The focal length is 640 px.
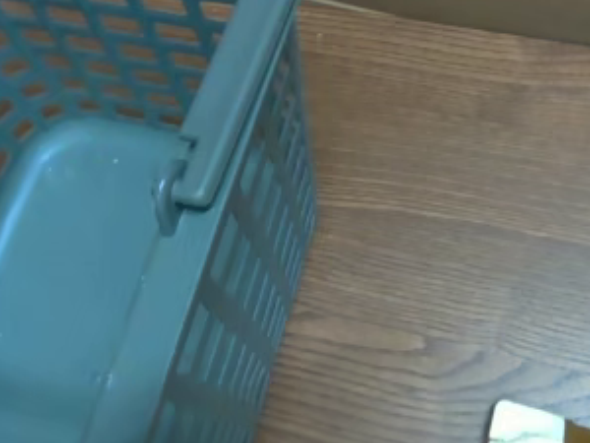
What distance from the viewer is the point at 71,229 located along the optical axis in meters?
0.484

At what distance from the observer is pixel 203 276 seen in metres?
0.172

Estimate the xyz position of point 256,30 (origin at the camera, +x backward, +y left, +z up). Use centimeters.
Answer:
(-19.3, 1.1, 5.5)

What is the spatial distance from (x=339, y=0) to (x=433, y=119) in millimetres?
135

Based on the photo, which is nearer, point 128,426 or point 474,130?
point 128,426

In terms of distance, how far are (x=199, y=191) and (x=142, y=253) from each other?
1.017 ft

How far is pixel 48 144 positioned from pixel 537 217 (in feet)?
1.205

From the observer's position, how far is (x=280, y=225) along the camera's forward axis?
32.9 cm

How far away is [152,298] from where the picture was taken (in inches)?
6.63

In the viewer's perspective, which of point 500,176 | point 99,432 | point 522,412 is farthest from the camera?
point 500,176

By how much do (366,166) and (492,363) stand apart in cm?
17.2

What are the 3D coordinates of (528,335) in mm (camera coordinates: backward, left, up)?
(-410, -156, -76)

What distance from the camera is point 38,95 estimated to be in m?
0.474

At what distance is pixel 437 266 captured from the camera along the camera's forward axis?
44.1 cm

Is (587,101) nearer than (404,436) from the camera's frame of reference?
No

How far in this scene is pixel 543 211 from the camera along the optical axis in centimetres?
44.1

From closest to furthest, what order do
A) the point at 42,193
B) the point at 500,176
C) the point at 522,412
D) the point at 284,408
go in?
the point at 522,412, the point at 284,408, the point at 500,176, the point at 42,193

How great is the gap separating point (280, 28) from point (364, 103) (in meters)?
0.313

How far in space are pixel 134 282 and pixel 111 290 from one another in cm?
1.7

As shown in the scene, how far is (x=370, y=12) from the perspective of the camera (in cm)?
53.6

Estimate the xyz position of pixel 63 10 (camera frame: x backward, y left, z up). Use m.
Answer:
(-0.392, 0.131, 0.120)

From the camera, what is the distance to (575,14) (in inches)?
18.41

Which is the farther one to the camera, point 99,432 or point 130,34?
point 130,34
